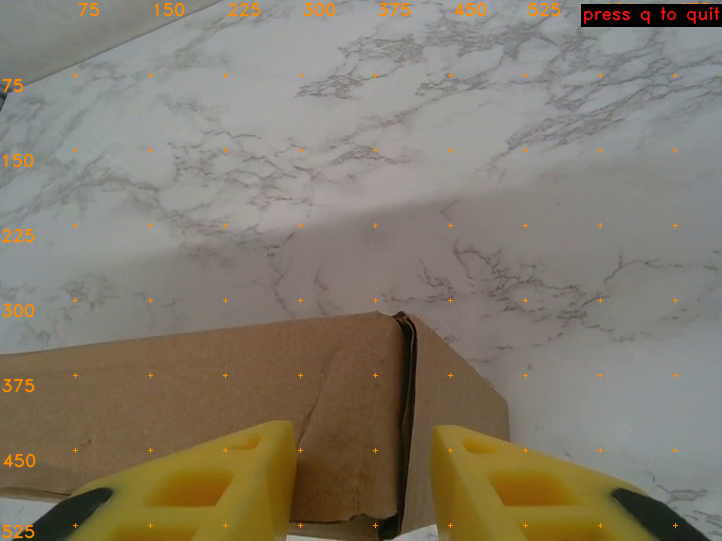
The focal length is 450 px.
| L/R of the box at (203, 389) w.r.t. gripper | left |
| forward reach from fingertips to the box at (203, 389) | 3 centimeters |
